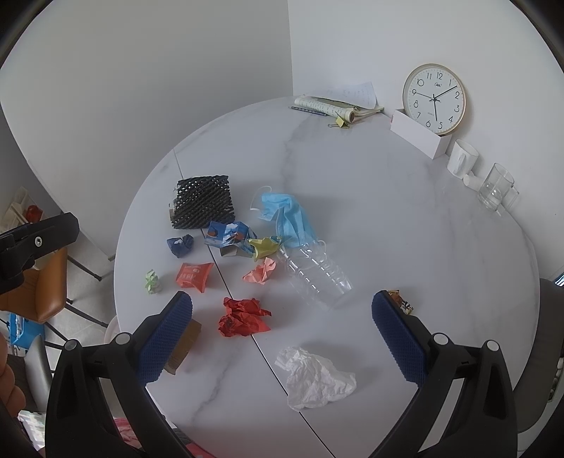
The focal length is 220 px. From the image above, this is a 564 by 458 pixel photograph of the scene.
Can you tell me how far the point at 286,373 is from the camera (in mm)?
263

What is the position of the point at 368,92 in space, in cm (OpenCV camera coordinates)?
(37.2, -58.3, 72.5)

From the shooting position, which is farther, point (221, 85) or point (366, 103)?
point (221, 85)

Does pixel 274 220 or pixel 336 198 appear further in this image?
pixel 336 198

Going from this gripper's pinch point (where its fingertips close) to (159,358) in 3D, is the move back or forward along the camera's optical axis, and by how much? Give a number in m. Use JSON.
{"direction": "back", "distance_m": 0.059}

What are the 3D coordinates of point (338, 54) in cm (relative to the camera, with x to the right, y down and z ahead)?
(26.6, -81.4, 72.7)

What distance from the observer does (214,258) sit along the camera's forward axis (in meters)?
0.385

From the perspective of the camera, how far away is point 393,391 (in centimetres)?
22.4

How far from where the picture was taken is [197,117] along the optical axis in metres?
1.018

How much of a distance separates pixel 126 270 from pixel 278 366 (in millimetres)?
362

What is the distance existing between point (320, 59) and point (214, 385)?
4.191ft

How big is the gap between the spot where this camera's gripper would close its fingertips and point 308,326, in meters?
0.208

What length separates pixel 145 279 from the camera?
0.365m

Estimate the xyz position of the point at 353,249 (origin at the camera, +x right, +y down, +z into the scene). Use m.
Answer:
(0.131, 0.034, 0.375)

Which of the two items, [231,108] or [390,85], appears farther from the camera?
[231,108]

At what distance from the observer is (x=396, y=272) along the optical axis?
0.340 meters

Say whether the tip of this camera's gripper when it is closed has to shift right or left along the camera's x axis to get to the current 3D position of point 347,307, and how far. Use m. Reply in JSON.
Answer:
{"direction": "right", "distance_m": 0.104}

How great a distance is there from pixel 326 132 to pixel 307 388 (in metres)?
0.654

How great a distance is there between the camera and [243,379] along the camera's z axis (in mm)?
258

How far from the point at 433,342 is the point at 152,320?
0.119 metres

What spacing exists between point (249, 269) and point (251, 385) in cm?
19.4

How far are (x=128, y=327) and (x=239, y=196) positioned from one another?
36.6cm

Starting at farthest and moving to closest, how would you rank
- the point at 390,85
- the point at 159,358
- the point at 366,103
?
1. the point at 366,103
2. the point at 390,85
3. the point at 159,358

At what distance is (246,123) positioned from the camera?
69.4 centimetres

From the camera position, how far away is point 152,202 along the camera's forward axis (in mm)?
494

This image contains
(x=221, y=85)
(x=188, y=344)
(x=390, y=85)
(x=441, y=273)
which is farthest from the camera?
(x=221, y=85)

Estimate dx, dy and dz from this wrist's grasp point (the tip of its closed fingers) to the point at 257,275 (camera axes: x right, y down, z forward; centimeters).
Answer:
(-3.7, 3.4, 21.2)
